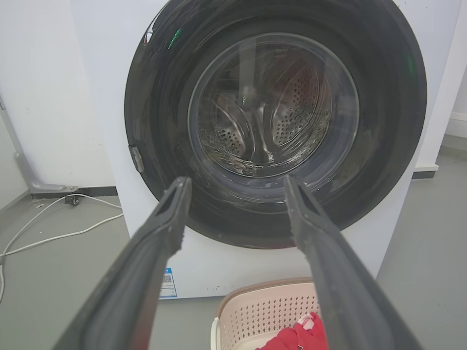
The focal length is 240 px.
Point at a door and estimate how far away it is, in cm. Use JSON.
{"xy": [156, 127], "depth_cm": 39.2}
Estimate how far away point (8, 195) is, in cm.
95.8
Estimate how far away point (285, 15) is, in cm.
33.3
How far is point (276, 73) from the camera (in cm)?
41.8
